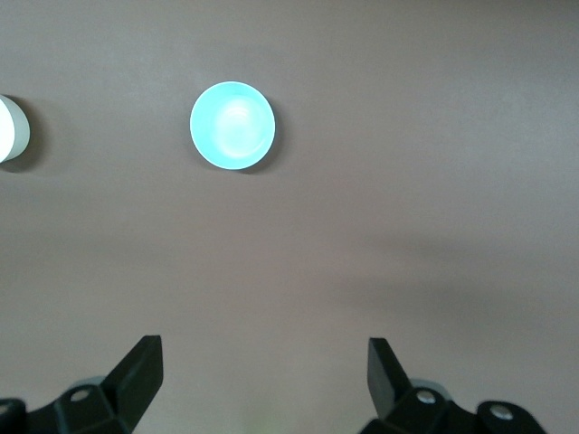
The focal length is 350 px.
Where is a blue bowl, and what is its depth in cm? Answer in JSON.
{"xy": [232, 124], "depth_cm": 52.6}
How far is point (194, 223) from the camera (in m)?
0.564
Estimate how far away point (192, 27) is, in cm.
50.4
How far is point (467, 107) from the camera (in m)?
0.509
